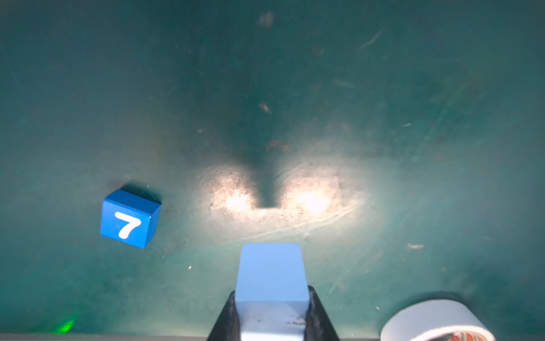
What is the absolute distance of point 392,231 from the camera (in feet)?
0.501

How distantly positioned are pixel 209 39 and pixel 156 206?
0.103m

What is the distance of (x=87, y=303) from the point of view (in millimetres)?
179

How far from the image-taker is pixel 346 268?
6.59 inches

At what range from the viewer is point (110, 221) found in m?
0.127

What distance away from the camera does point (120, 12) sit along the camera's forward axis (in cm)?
9.5

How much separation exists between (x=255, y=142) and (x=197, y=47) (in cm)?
5.6

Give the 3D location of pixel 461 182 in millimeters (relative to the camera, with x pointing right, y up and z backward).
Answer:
(138, 4, -136)

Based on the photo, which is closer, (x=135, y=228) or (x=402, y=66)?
(x=402, y=66)

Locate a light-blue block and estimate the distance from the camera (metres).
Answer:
(271, 272), 0.087 metres

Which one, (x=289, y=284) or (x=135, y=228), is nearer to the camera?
(x=289, y=284)

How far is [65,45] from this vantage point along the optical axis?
10.0 cm

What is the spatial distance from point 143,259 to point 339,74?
0.626 ft

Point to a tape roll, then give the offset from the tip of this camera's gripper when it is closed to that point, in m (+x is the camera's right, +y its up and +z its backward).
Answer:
[436,321], offset (0.156, -0.064, -0.082)

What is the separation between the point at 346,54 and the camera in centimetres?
10.4

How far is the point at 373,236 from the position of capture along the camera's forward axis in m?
0.154

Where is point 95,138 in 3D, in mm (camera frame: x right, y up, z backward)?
(-108, 29, -119)

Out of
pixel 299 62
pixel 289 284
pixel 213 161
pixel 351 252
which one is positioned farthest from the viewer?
pixel 351 252

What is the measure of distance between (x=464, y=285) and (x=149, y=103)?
29.3cm
